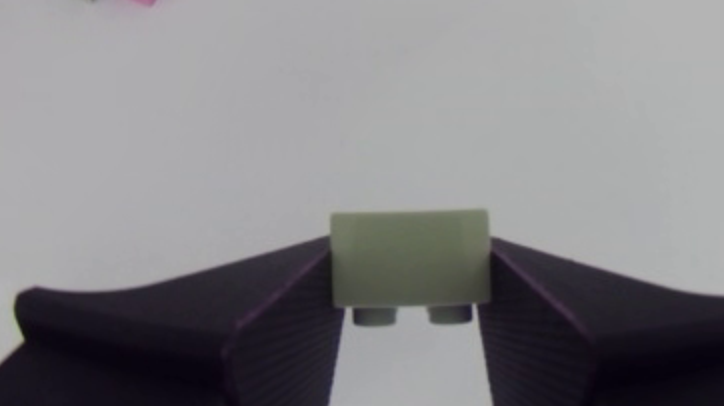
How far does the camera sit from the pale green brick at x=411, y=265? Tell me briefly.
About 0.088 metres from the camera.

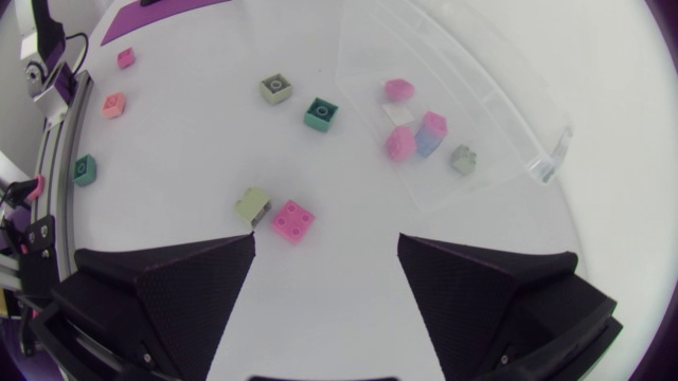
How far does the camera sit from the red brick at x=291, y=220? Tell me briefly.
About 0.223 metres from the camera.

